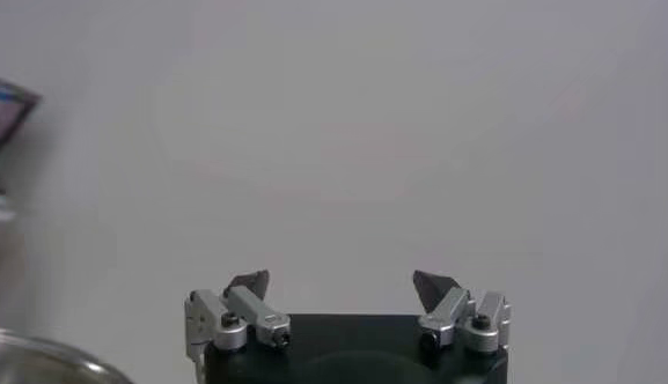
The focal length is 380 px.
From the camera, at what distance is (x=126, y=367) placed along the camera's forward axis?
2.152 ft

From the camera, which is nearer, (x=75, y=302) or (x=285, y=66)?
(x=285, y=66)

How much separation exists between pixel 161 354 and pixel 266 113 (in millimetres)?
447

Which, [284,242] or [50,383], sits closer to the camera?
[50,383]

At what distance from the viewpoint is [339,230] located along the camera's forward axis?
530 millimetres

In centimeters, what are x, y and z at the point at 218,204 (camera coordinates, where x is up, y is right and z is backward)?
(-2.1, -20.4, -66.1)

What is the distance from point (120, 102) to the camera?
0.900m

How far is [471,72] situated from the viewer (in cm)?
53.6

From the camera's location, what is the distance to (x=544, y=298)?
430mm

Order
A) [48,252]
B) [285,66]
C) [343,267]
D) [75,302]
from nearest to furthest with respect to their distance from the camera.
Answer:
[343,267]
[285,66]
[75,302]
[48,252]

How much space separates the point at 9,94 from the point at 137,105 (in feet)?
1.227

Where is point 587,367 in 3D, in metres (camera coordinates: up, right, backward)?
(-0.183, 0.265, -0.400)

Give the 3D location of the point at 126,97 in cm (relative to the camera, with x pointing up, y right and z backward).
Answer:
(22.8, -50.1, -89.7)

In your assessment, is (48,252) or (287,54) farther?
(48,252)

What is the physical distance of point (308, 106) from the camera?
63.3cm

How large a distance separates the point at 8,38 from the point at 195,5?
647mm

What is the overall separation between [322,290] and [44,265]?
2.479 ft

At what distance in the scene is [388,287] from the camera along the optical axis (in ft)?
1.575

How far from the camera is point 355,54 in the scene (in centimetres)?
62.2

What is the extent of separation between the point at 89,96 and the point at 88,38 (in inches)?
6.84

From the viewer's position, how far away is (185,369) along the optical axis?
586mm

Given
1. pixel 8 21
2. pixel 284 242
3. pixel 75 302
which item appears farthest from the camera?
pixel 8 21

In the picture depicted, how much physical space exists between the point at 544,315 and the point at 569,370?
5.7 centimetres
